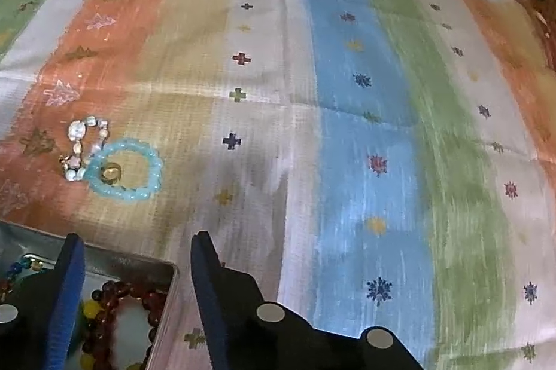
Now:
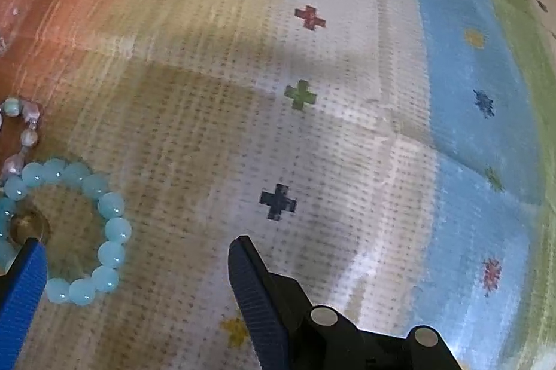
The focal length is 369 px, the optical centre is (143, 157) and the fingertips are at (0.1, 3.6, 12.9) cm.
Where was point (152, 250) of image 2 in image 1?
[174, 170]
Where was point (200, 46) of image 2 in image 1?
[185, 82]
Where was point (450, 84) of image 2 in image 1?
[333, 74]
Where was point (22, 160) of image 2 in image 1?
[101, 143]
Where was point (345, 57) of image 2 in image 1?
[262, 74]
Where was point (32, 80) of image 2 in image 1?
[100, 108]
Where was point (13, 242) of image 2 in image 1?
[103, 180]
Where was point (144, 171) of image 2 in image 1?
[165, 138]
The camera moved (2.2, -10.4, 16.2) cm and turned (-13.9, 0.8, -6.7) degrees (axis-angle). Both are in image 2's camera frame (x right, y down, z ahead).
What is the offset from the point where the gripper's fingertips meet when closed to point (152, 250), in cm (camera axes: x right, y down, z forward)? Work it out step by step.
In image 1: (174, 170)
Lens distortion: small
With the camera's turn undone = (174, 170) rotated by (13.9, -0.8, 6.7) degrees = (173, 83)
Disparity in y = 83 − 250 = -167 px
Pixels from centre = 83 − 157 = -74 px
Depth = (focal length × move down − pixels from centre × move ahead) / disparity = (369 × (-10.4) − (-74) × 16.2) / (-167) = (-3837.6 − (-1198.8)) / (-167) = -2638.8 / (-167) = 15.8 cm
Right of the camera = (x − centre x) × depth / focal length = (152 − 143) × 15.8 / 369 = 0.4 cm
Down from the camera = (y − centre y) × depth / focal length = (250 − 157) × 15.8 / 369 = 4.0 cm
From the fingertips = (right, down, depth) − fingertips = (0.4, 4.0, 15.8) − (0.1, 3.6, 12.9) = (0.3, 0.4, 2.9) cm
Would closing now pinch that exact spot? no
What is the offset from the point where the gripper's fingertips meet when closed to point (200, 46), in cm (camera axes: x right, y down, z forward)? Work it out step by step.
In image 1: (185, 82)
Lens distortion: small
With the camera's turn undone = (185, 82) rotated by (13.9, -0.8, 6.7) degrees = (198, -12)
Disparity in y = -12 − 46 = -58 px
Pixels from centre = -12 − 157 = -169 px
Depth = (focal length × move down − pixels from centre × move ahead) / disparity = (369 × (-10.4) − (-169) × 16.2) / (-58) = (-3837.6 − (-2737.8)) / (-58) = -1099.8 / (-58) = 19.0 cm
Right of the camera ≈ 3.1 cm
Down from the camera ≈ -6.0 cm
From the fingertips = (right, down, depth) − fingertips = (3.1, -6.0, 19.0) − (0.1, 3.6, 12.9) = (3.0, -9.6, 6.1) cm
Would closing now pinch that exact spot? no
